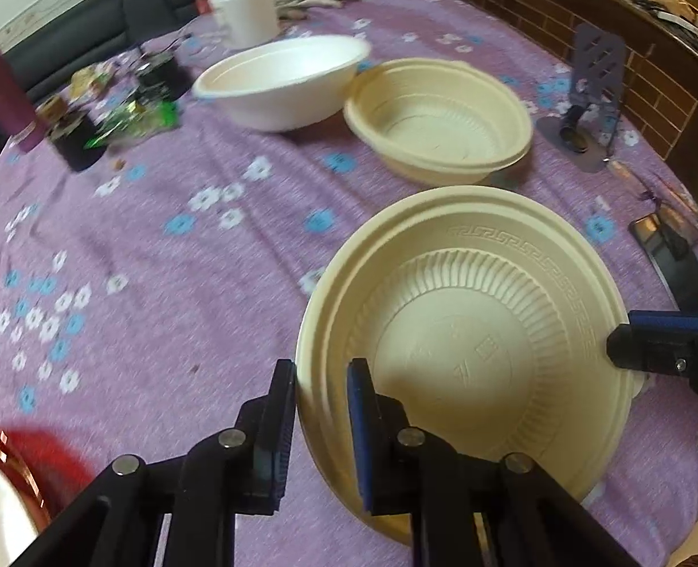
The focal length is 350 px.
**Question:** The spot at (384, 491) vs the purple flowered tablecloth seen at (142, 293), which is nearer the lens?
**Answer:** The spot at (384, 491)

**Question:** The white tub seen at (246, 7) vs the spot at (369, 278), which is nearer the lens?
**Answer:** The spot at (369, 278)

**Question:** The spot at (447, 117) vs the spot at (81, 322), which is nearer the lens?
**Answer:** The spot at (81, 322)

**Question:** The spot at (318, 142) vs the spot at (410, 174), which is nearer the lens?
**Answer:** The spot at (410, 174)

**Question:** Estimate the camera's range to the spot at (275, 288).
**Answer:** 8.8 inches

